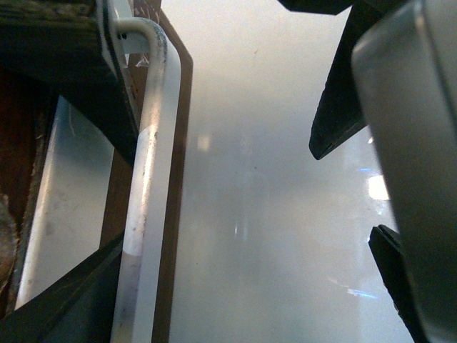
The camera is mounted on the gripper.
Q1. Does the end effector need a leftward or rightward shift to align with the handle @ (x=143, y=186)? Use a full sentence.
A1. To line up with the handle @ (x=143, y=186), the gripper must shift left.

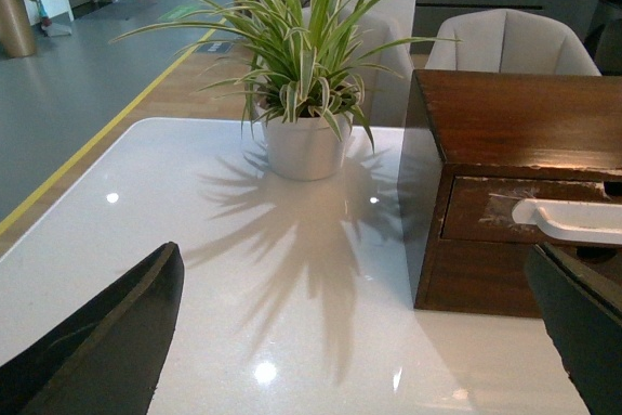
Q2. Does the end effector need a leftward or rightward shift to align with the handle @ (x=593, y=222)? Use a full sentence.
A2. To line up with the handle @ (x=593, y=222), the gripper must shift right.

